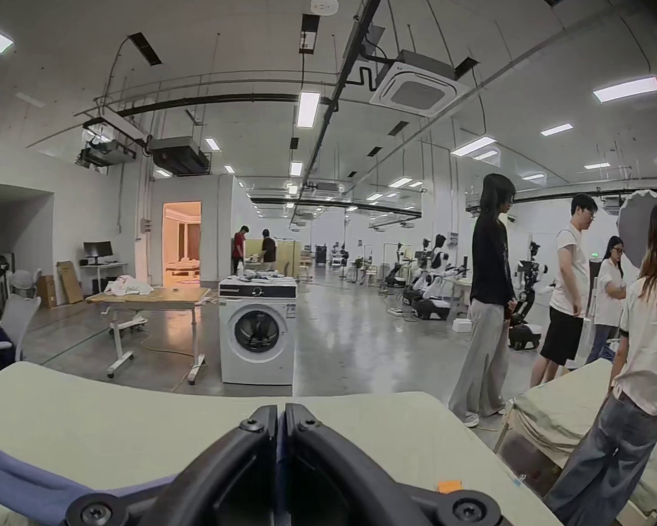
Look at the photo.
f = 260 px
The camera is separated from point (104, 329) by 2.57 meters.
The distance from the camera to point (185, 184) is 6.07 meters.
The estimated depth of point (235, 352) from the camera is 1.82 meters.
